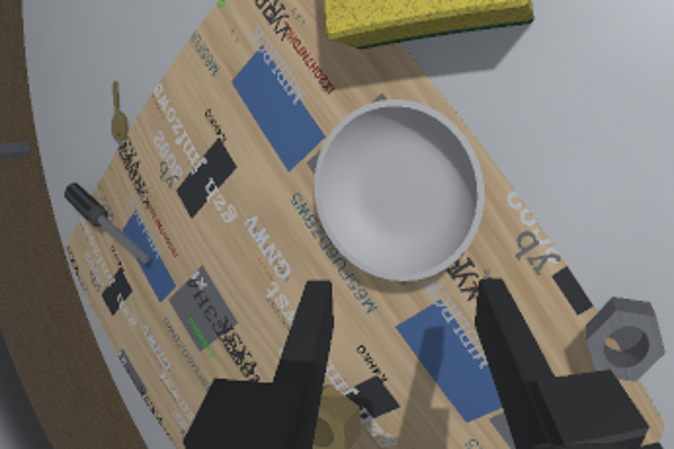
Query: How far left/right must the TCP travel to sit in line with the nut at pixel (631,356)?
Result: 10.5 centimeters right
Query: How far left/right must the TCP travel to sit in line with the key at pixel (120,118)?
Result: 20.7 centimeters left
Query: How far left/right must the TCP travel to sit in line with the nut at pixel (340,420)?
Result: 3.0 centimeters left
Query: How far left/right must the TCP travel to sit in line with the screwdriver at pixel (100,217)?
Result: 23.4 centimeters left
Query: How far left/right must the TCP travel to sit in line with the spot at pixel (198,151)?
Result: 12.4 centimeters left
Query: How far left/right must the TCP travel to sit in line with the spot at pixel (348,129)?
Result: 2.3 centimeters left
